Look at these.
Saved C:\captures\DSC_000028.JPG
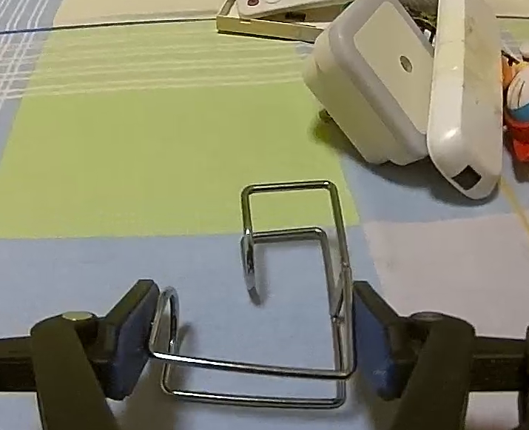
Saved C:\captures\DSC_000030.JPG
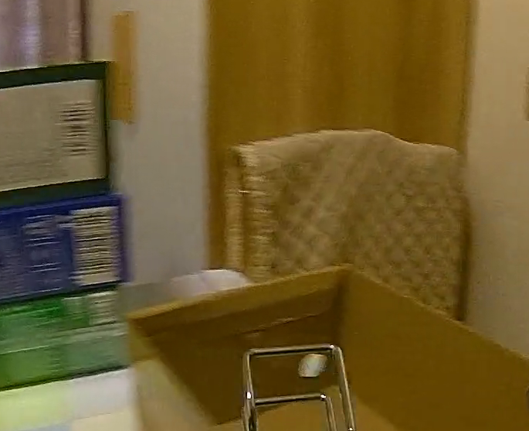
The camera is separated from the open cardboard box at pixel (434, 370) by 0.435 m.
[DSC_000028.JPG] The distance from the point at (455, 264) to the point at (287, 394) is 0.080 m.
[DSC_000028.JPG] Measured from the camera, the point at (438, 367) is 0.086 m away.
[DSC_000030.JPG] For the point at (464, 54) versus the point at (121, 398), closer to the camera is the point at (121, 398).
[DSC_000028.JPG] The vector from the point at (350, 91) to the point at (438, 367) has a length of 0.136 m.
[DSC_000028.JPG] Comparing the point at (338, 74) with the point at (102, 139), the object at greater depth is the point at (102, 139).
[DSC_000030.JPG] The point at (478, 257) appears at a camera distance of 1.021 m.
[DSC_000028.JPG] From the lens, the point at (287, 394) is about 0.159 m away.
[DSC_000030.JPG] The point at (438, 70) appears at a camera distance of 0.950 m.
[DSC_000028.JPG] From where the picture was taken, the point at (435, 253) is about 0.197 m away.
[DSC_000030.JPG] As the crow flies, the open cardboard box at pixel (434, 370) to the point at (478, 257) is 0.643 m.
